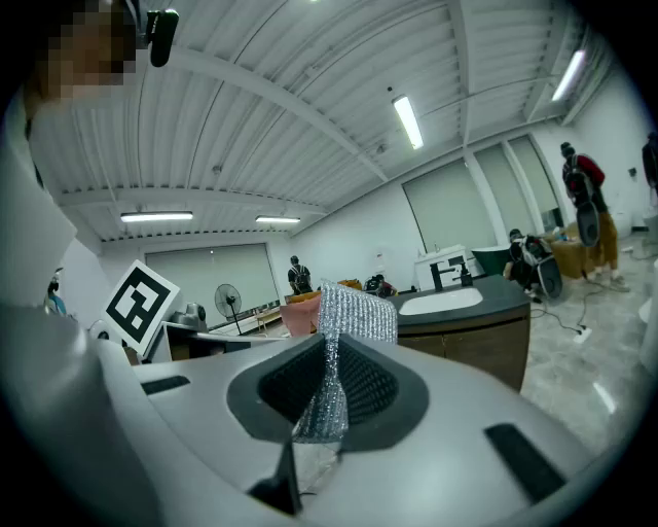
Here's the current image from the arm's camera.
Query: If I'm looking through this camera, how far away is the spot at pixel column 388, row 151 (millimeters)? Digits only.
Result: 2387
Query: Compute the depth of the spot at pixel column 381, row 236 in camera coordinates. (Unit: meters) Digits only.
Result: 3.603
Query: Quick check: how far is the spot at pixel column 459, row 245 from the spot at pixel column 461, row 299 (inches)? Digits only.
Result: 109.9
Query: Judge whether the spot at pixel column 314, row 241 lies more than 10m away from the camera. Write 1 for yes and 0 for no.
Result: 0
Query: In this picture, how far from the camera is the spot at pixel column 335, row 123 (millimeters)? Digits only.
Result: 1594
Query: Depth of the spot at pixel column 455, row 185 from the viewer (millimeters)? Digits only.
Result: 2527
